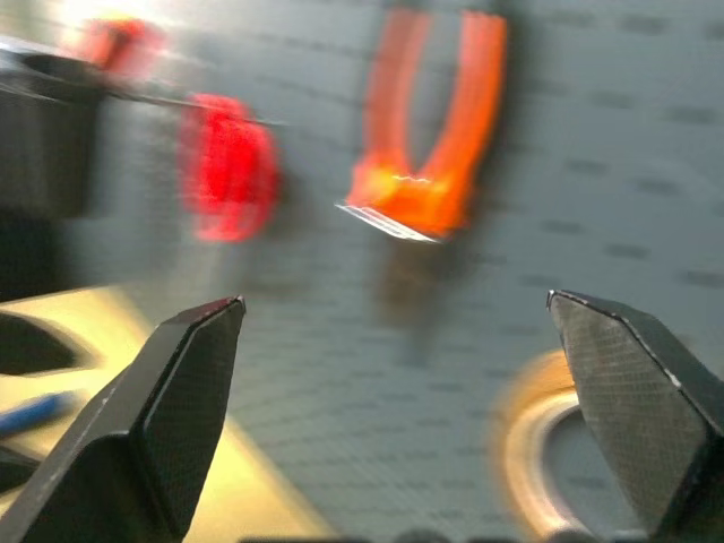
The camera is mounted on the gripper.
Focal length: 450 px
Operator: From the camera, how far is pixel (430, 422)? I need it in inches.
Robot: The depth is 9.5 in.
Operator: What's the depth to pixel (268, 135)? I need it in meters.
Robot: It's roughly 0.274 m from the lens.
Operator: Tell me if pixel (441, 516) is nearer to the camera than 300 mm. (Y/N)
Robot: Y
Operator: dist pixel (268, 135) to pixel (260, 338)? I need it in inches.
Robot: Approximately 6.0 in.
